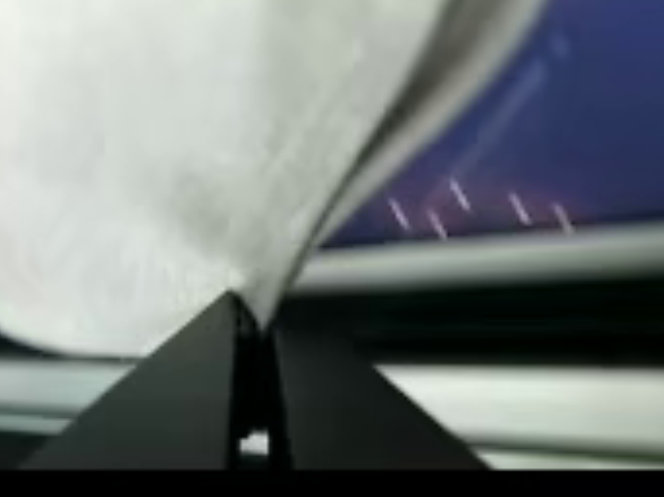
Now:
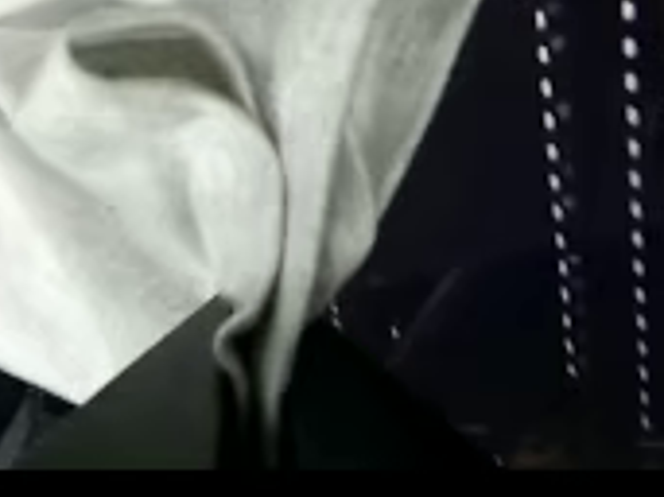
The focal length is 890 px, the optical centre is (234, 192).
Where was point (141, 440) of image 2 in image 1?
on the gripper
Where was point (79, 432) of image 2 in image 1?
on the gripper
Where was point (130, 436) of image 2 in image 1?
on the gripper
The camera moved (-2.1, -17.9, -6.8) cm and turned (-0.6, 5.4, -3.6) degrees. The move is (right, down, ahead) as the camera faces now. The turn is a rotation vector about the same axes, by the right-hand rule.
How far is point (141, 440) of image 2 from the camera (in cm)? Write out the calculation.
In image 1: it moves with the camera, so can't triangulate
Estimated depth ≈ 12.8 cm
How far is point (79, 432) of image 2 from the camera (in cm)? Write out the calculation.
In image 1: it moves with the camera, so can't triangulate
Estimated depth ≈ 12.7 cm
